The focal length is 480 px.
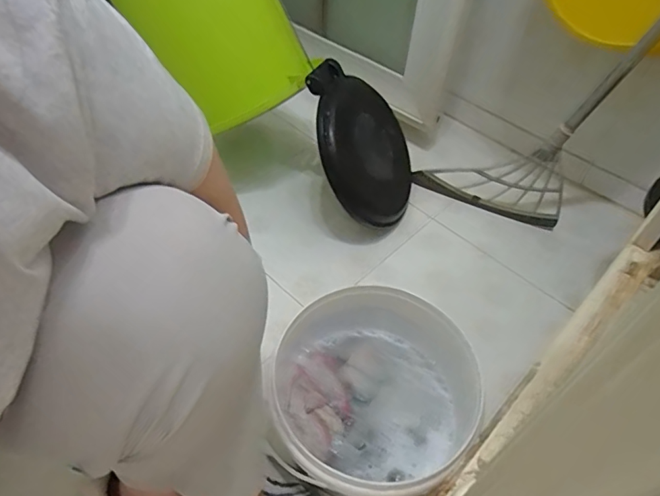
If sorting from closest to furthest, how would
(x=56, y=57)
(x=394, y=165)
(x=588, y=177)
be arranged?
(x=56, y=57)
(x=394, y=165)
(x=588, y=177)

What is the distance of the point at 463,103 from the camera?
3.544 ft

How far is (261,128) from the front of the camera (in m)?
1.047

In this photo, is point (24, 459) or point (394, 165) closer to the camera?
point (24, 459)

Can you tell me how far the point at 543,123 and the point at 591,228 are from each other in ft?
0.765

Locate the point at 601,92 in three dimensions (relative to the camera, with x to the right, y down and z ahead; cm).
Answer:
(38.4, -22.0, 68.6)

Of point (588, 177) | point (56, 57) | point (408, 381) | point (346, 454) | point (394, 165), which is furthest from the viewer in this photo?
point (588, 177)

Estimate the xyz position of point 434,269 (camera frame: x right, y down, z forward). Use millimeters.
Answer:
(176, 36, 817)

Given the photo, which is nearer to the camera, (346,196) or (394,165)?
(346,196)

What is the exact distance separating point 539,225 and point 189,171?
0.755 m

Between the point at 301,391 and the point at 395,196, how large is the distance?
0.382 metres

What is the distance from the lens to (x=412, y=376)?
63.9 cm

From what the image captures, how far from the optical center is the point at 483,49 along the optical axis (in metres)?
0.987

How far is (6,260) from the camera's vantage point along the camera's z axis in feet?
0.615

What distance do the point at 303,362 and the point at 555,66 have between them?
702 mm

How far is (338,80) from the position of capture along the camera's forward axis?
799 mm

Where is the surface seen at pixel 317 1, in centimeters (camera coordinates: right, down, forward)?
(-2.5, -50.4, 99.3)

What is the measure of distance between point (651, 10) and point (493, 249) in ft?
1.484

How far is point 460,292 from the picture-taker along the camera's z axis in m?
0.788

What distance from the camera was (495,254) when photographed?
851mm

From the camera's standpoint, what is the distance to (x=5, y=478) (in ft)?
1.865

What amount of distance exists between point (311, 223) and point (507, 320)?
0.379 meters

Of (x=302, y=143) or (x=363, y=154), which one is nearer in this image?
(x=363, y=154)
